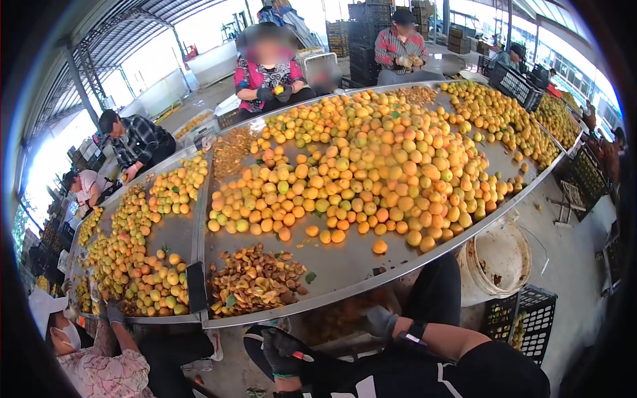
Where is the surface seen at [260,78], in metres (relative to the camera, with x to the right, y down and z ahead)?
(-0.388, -0.751, 1.069)

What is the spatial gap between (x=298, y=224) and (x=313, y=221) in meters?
0.05

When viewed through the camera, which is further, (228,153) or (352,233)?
(228,153)

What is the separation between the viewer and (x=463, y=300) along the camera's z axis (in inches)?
24.99

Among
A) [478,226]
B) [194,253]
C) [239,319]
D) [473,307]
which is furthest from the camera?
[473,307]

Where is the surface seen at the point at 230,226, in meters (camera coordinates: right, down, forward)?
(-0.317, 0.097, 0.651)

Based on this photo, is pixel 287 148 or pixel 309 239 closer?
pixel 309 239

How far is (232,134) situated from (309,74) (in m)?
1.11

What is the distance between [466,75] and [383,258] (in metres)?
2.73

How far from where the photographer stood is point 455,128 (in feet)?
2.86

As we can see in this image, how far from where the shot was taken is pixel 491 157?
83.1 cm

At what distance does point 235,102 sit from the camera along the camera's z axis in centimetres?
149.0

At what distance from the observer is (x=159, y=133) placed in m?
1.16

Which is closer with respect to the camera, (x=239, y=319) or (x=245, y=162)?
(x=239, y=319)

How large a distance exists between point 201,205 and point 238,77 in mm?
825

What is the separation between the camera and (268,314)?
45.1cm

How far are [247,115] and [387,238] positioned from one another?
1134 mm

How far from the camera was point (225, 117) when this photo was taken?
5.270 feet

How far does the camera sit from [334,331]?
584mm

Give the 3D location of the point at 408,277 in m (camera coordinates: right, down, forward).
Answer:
(0.412, 0.372, 0.859)

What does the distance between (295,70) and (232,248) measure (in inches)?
43.45

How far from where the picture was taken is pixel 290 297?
50.9cm

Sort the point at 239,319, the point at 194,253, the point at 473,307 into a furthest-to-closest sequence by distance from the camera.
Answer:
the point at 473,307 > the point at 194,253 > the point at 239,319
